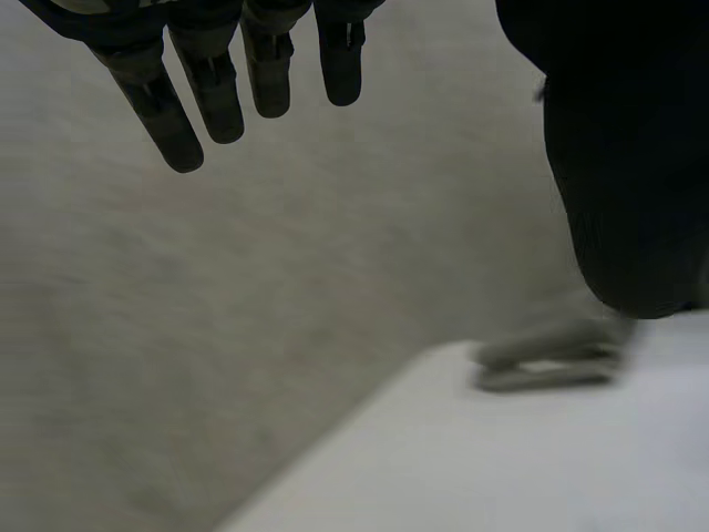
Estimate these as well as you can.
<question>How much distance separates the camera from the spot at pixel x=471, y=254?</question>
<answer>45.6 in.</answer>
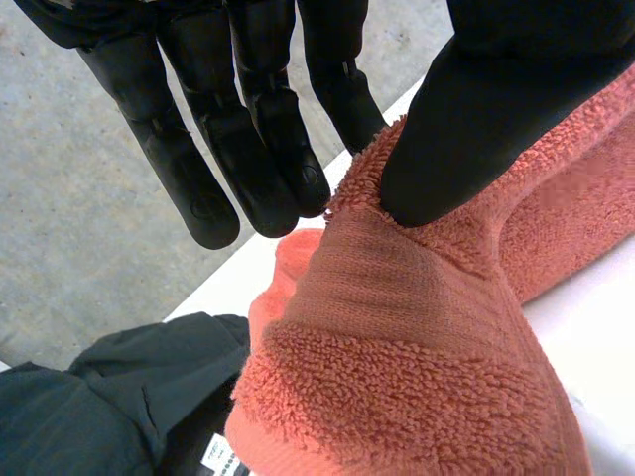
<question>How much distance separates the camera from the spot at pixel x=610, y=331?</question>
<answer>6.5 in.</answer>
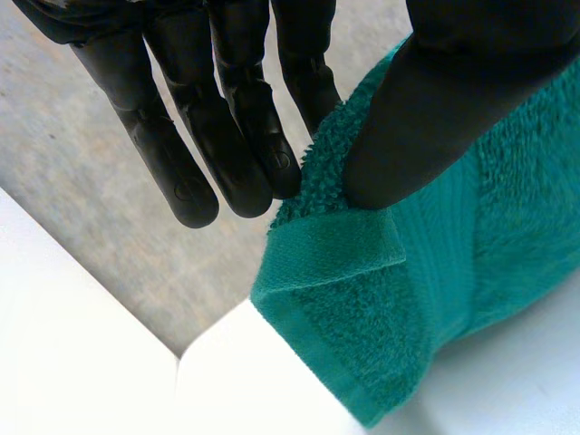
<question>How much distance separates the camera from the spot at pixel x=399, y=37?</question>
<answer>28.3 in.</answer>
